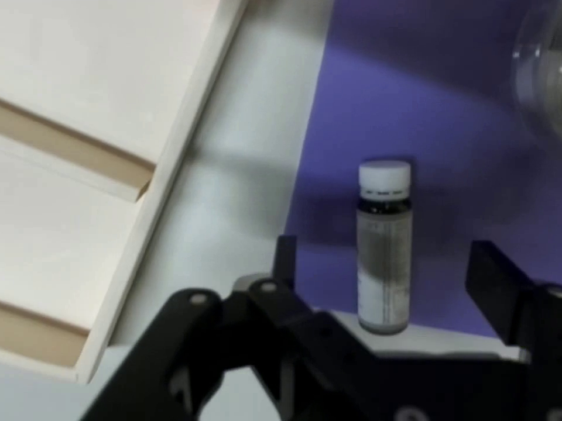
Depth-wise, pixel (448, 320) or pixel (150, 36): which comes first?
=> Pixel (150, 36).
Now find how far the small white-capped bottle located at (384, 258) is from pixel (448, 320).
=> 67 millimeters.
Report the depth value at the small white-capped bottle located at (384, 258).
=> 194 millimeters.
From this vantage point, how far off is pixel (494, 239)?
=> 214 millimeters.
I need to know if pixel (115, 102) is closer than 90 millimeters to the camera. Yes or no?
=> No.
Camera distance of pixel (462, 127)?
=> 196 millimeters.
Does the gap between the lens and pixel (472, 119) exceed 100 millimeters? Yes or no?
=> Yes.
